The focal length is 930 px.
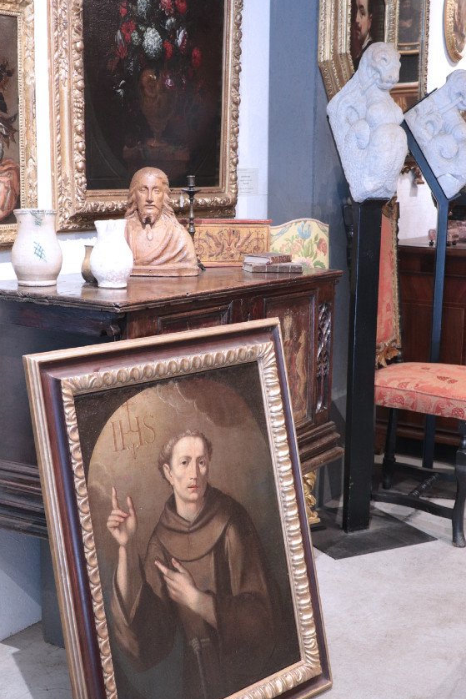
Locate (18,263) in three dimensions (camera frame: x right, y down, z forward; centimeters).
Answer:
(-65, -26, 278)

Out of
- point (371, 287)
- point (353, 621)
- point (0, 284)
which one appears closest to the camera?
point (0, 284)

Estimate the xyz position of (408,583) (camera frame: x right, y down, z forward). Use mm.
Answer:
(688, 920, 3701)

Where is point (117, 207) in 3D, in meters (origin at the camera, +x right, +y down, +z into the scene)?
(-0.42, -0.52, 3.39)

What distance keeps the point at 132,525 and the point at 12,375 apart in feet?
2.24

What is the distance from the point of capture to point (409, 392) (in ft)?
13.9

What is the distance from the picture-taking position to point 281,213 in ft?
14.0

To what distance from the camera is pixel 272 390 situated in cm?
288

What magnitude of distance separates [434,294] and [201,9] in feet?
6.30

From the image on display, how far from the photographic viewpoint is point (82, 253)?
130 inches

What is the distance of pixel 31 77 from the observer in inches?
118

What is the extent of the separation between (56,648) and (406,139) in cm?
253

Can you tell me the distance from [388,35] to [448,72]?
1449 millimetres

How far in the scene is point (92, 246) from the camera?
9.42 ft

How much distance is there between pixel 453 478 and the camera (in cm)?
492

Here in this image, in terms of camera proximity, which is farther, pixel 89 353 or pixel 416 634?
pixel 416 634

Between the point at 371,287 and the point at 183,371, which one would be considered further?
the point at 371,287

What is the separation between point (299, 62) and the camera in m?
4.10

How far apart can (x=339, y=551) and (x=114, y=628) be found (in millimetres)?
1754

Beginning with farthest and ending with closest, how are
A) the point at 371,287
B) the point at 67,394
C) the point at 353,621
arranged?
the point at 371,287 > the point at 353,621 > the point at 67,394

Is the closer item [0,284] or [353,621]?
[0,284]

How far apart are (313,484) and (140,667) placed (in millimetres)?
1729

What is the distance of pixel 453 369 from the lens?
176 inches
